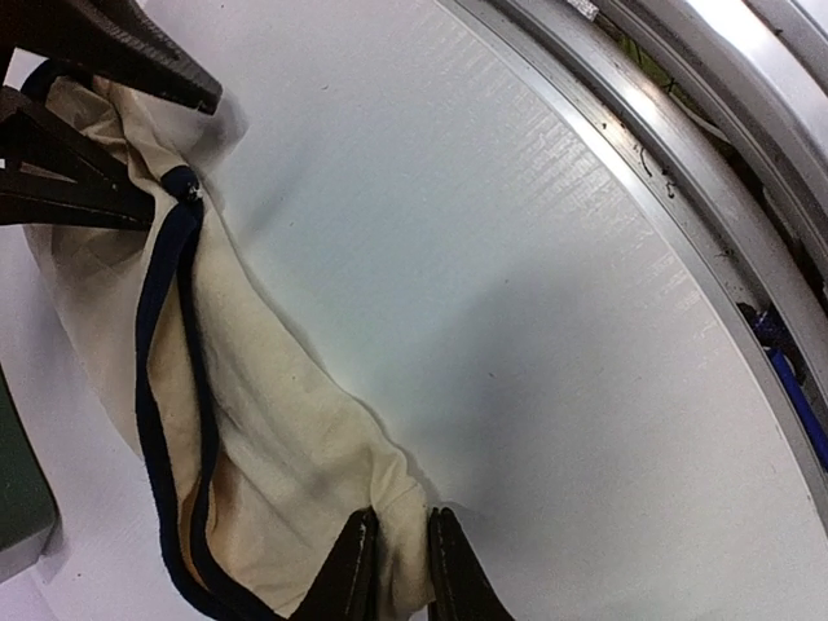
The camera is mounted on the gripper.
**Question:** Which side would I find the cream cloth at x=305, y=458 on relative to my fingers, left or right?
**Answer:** left

